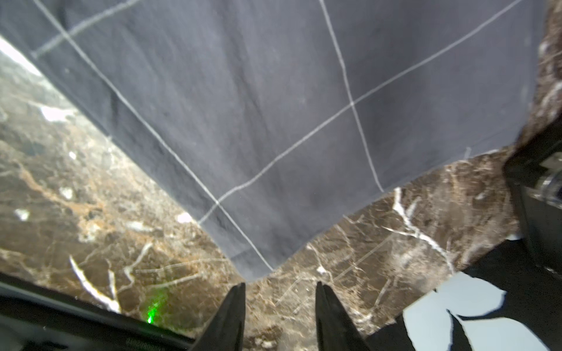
[request] Is the cloth at (279,108) positioned less than 3.9 cm from the arm's fingertips? Write 1 for yes and 0 for no.
[reply] 0
